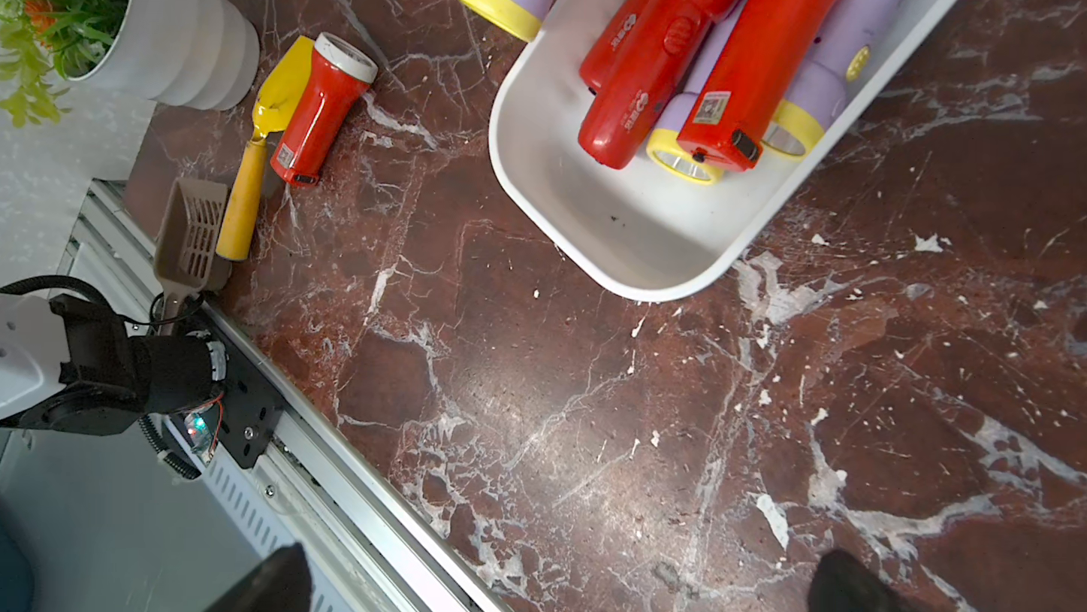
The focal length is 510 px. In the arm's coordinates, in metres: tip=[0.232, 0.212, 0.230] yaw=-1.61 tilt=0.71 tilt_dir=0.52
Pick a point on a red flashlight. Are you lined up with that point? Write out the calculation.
Red flashlight: at (343, 72)
Where the gripper would land if lowered straight down: (717, 418)
Gap right in the image ≈ -0.267 m
Gap up in the image ≈ 0.236 m
Image right, in the arm's axes = (cos(yaw), sin(yaw)) = (cos(-1.61), sin(-1.61)) = (-0.039, -0.999)
Image up, in the arm's axes = (-sin(yaw), cos(yaw)) = (0.999, -0.039)
Move = gap right × image right + gap up × image up = -0.267 × (-0.039, -0.999) + 0.236 × (0.999, -0.039) = (0.246, 0.258) m
New position = tip + move = (0.232, 0.212) + (0.246, 0.258) = (0.478, 0.470) m
Length of the move = √(0.246² + 0.258²) = 0.356 m
Lined up (within 0.02 m)? 0.356 ≥ 0.02, so no
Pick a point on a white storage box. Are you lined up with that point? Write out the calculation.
White storage box: at (654, 231)
Where the gripper would land if lowered straight down: (717, 418)
Gap right in the image ≈ -0.034 m
Gap up in the image ≈ 0.106 m
Image right, in the arm's axes = (cos(yaw), sin(yaw)) = (cos(-1.61), sin(-1.61)) = (-0.039, -0.999)
Image up, in the arm's axes = (-sin(yaw), cos(yaw)) = (0.999, -0.039)
Move = gap right × image right + gap up × image up = -0.034 × (-0.039, -0.999) + 0.106 × (0.999, -0.039) = (0.107, 0.030) m
New position = tip + move = (0.232, 0.212) + (0.107, 0.030) = (0.339, 0.242) m
Length of the move = √(0.107² + 0.030²) = 0.111 m
Lined up (within 0.02 m)? 0.111 ≥ 0.02, so no
